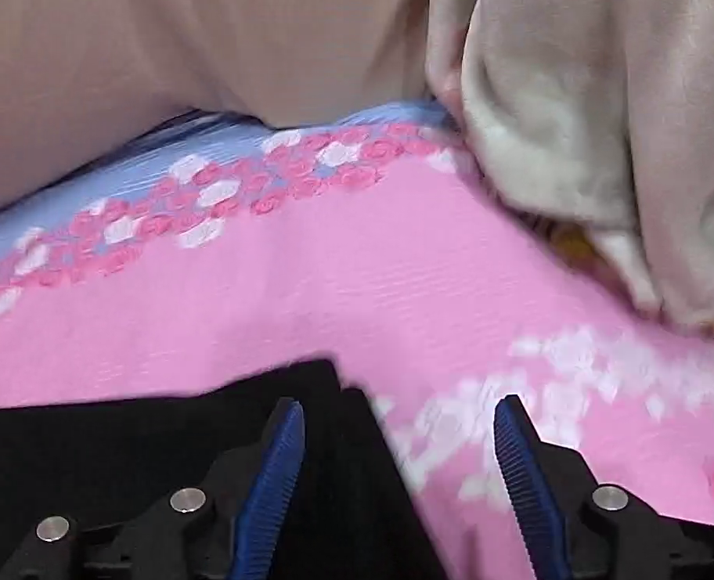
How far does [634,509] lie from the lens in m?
0.069

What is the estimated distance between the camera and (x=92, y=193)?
0.418 metres

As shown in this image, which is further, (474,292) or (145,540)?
(474,292)

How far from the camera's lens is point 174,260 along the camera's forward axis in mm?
325

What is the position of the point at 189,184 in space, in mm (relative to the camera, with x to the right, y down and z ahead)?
(-148, -92, 399)

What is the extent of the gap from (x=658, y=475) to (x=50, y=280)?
42.3 cm

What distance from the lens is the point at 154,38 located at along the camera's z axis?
0.336 metres

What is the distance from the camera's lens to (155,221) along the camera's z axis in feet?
1.207

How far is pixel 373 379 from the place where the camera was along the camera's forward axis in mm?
224

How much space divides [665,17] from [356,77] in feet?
0.863

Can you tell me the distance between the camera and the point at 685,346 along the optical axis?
0.225 m

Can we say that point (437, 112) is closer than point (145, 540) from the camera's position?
No

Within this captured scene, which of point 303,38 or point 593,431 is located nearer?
point 593,431

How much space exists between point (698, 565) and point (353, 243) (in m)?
0.266

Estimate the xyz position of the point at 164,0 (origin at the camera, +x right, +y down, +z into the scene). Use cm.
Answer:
(-16.1, -23.1, 31.6)

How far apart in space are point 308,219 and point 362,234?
1.74 inches

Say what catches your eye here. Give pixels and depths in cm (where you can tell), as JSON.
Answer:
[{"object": "pants", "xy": [8, 477]}, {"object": "crumpled grey blanket", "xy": [672, 47], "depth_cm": 18.1}, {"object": "bedcover", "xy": [672, 438], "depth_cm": 17.1}]

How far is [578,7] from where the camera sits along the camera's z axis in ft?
0.740
